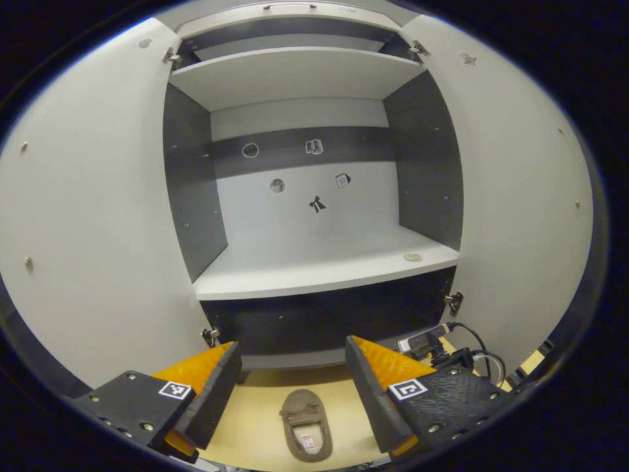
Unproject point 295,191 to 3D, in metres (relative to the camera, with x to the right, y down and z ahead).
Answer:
(-0.047, -0.135, 0.539)

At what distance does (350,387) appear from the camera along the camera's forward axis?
34.6 centimetres

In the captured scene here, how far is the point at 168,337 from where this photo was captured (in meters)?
0.184

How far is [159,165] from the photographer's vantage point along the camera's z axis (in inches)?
8.39

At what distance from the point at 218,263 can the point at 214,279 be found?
8.3cm

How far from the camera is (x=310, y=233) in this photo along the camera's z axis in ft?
1.893

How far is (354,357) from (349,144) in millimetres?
551

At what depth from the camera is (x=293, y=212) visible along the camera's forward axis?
0.556 meters

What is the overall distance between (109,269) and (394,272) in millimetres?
363

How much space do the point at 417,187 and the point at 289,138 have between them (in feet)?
1.171

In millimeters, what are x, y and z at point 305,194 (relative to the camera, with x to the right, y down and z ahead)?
(-22, -125, 545)

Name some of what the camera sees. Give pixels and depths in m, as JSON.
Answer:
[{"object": "grey shoe cabinet", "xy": [320, 272], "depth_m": 0.335}]

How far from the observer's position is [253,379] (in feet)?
1.238

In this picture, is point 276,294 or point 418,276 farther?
point 418,276

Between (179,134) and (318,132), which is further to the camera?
(318,132)

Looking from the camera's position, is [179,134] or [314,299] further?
[314,299]

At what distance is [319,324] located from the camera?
17.42 inches

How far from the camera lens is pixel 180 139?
0.293 metres
